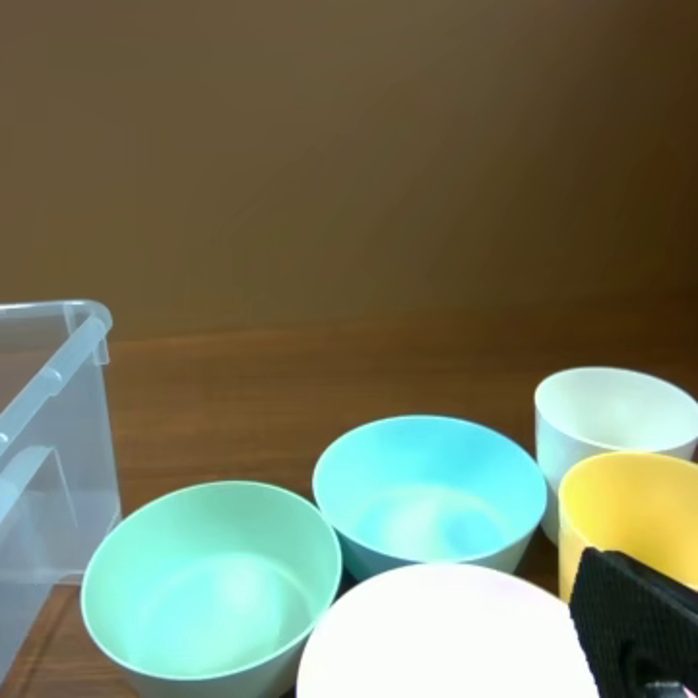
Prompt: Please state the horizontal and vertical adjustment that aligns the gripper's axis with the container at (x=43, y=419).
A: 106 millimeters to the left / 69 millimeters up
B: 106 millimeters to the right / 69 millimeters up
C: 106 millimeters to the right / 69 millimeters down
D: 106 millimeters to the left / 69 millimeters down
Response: D

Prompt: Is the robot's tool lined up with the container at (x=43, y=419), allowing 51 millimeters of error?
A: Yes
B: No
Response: B

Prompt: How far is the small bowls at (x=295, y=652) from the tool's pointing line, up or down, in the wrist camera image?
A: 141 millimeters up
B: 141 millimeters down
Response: B

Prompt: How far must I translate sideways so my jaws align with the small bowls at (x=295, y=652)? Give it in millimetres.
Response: 2 millimeters to the right

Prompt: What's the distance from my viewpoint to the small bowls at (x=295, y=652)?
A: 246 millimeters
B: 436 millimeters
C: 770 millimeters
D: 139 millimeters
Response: A

